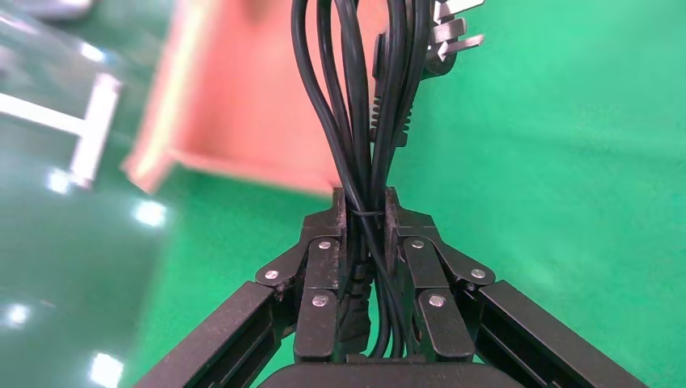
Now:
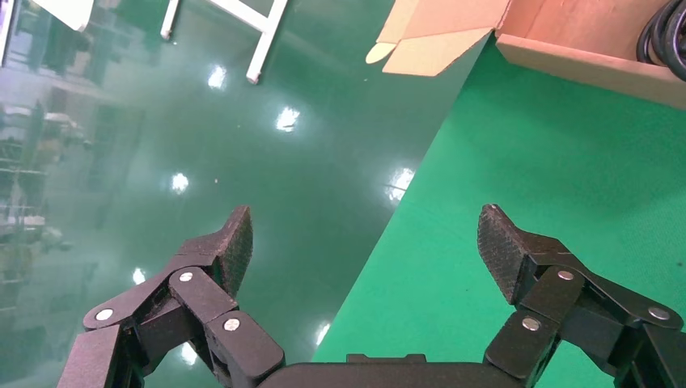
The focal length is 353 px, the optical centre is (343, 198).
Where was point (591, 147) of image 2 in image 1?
[261, 222]
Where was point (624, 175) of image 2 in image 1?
[282, 239]
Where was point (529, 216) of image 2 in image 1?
[236, 283]
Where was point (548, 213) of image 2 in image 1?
[246, 278]
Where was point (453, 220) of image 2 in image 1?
[190, 299]
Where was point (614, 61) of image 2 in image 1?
[227, 167]
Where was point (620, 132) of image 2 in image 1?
[274, 208]
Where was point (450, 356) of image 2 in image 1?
out of view
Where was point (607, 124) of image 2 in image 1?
[266, 203]
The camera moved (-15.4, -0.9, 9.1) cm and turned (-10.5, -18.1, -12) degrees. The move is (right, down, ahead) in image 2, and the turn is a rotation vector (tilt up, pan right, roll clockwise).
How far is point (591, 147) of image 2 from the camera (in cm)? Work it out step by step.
In image 1: (261, 222)
Lens distortion: small
Without the rotation = (261, 222) rotated by (10.5, 18.1, 12) degrees = (377, 152)
Parallax in x = 377 - 591 = -214 px
Pixels from centre = 377 - 343 = 34 px
Depth = (focal length * move right - pixels from centre * move ahead) / parallax = (353 * (-15.4) - 34 * 9.1) / (-214) = (-5436.2 - 309.4) / (-214) = -5745.6 / (-214) = 26.8 cm
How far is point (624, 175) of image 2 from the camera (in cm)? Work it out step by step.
In image 1: (282, 239)
Lens distortion: small
Without the rotation = (282, 239) rotated by (10.5, 18.1, 12) degrees = (394, 172)
Parallax in x = 394 - 624 = -230 px
Pixels from centre = 394 - 343 = 51 px
Depth = (focal length * move right - pixels from centre * move ahead) / parallax = (353 * (-15.4) - 51 * 9.1) / (-230) = (-5436.2 - 464.1) / (-230) = -5900.3 / (-230) = 25.7 cm
